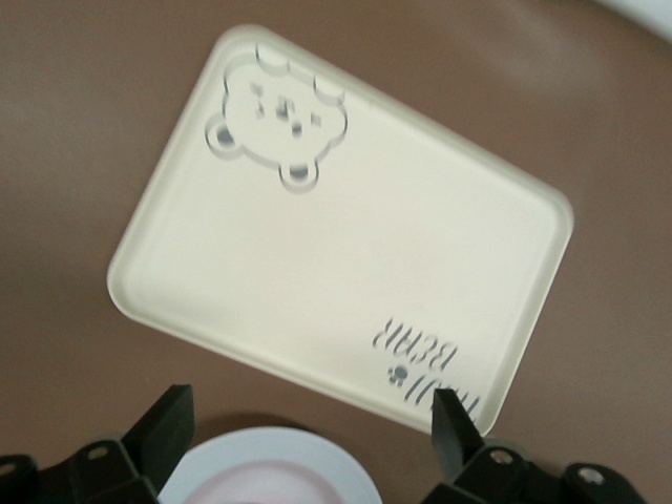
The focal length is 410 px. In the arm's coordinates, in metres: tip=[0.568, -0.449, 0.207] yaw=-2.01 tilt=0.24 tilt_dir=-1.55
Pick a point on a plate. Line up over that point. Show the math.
Plate: at (263, 464)
Where the gripper would land: (280, 331)
Offset right in the picture ≈ -0.018 m
Offset up in the picture ≈ -0.111 m
Picture right, in the arm's axes = (cos(yaw), sin(yaw)) = (cos(-2.01), sin(-2.01)) = (-0.425, -0.905)
Picture up, in the arm's axes = (-sin(yaw), cos(yaw)) = (0.905, -0.425)
Move = offset right × picture right + offset up × picture up = -0.018 × (-0.425, -0.905) + (-0.111) × (0.905, -0.425) = (-0.093, 0.063) m
New position = tip + move = (0.568, -0.449) + (-0.093, 0.063) = (0.475, -0.386) m
Distance to move = √((-0.093)² + 0.063²) = 0.112 m
Lined up to begin with (within 0.02 m)? 0.112 ≥ 0.02, so no
